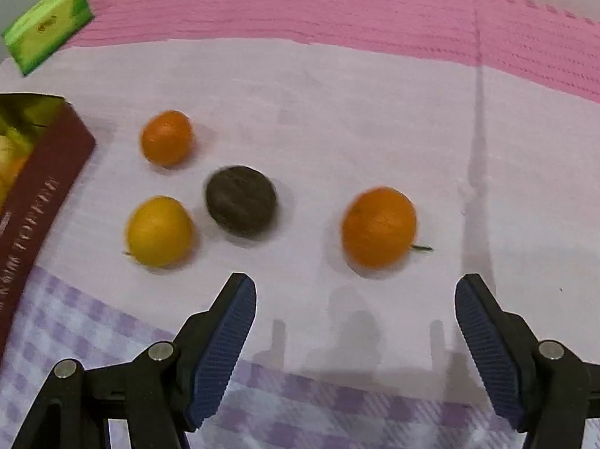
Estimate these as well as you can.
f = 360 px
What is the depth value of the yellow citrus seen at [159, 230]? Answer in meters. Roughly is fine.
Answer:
0.16 meters
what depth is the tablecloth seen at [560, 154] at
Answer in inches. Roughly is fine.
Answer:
9 inches
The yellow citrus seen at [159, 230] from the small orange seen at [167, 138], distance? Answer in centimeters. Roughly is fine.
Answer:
7 centimeters
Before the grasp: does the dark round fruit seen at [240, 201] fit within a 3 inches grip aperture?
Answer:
yes
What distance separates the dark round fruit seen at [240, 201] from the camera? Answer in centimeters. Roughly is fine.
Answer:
17 centimeters
